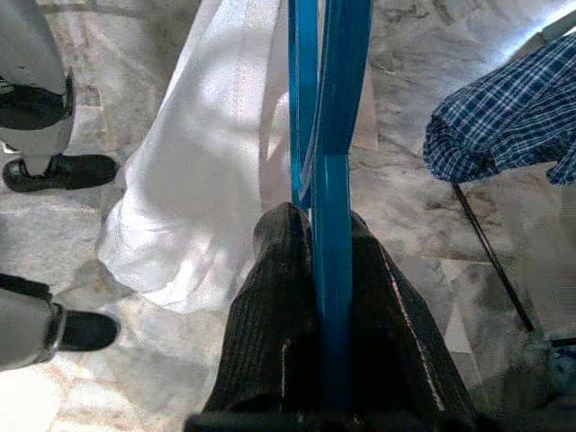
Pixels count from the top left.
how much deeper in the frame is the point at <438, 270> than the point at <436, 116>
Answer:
47.3 cm.
